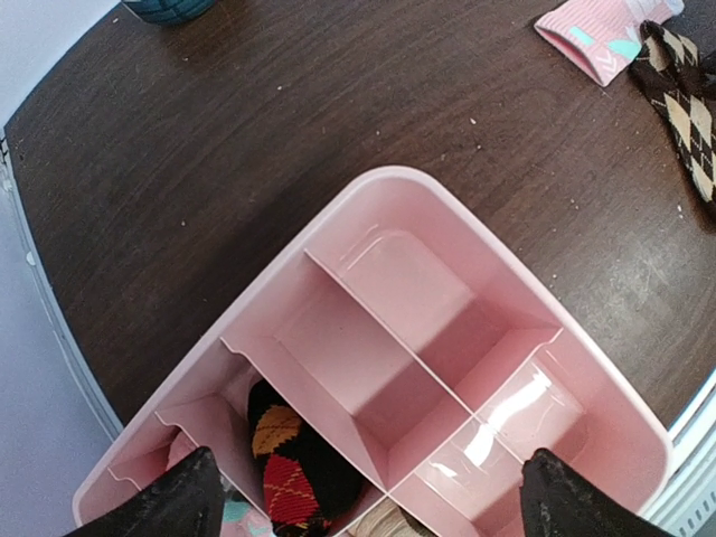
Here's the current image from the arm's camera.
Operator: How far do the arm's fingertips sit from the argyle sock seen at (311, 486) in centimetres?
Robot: 9.3 centimetres.
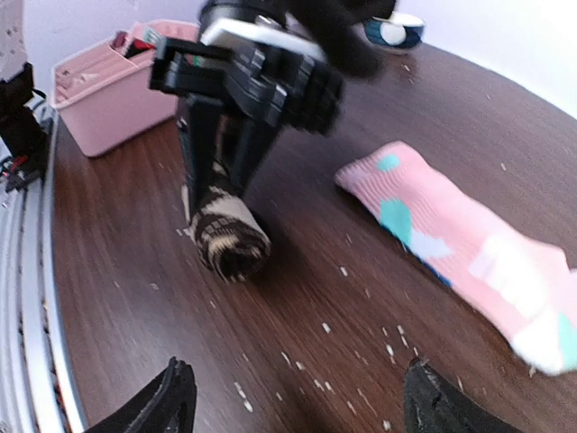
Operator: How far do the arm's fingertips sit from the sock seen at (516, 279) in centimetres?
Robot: 16.3 centimetres.
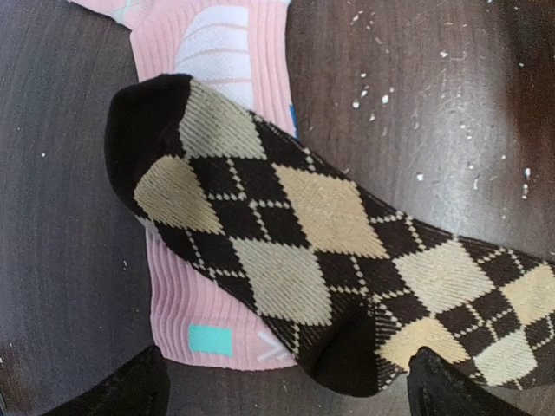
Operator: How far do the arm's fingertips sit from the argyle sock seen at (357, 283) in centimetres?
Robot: 4.9 centimetres.
